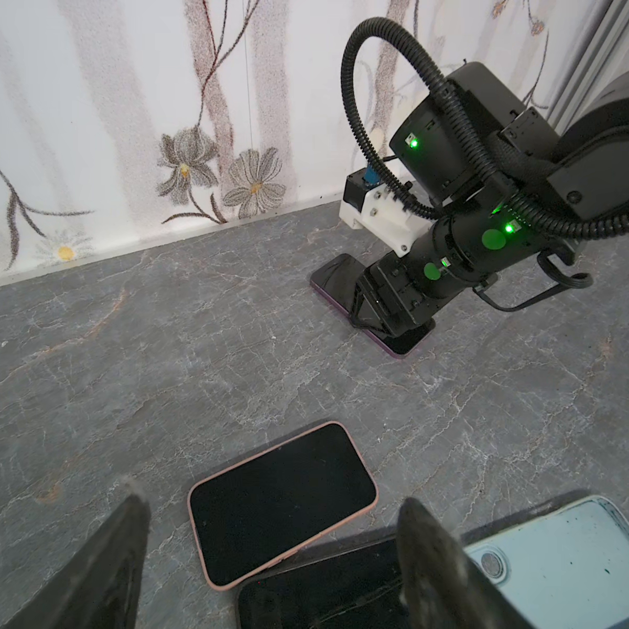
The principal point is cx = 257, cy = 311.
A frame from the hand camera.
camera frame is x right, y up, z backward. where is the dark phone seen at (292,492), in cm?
(1.8, -14.2, -29.3)

